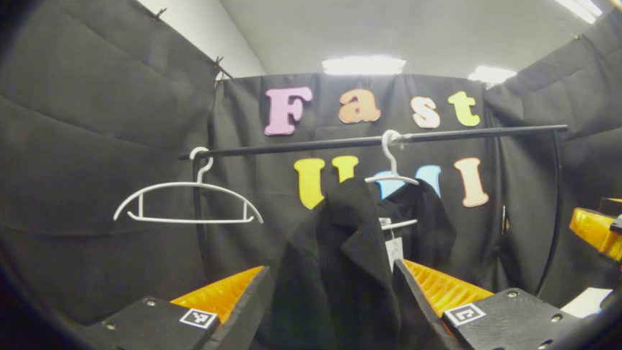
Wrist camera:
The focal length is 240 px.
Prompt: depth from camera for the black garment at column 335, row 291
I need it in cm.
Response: 29.9 cm

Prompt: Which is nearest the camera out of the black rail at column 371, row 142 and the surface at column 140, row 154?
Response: The black rail at column 371, row 142

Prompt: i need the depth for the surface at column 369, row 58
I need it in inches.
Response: 108.3 in

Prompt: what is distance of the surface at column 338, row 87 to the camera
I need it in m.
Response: 1.366 m

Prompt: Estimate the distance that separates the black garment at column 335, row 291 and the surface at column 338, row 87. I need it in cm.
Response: 135.7 cm

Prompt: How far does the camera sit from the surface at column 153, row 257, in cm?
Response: 73.5 cm

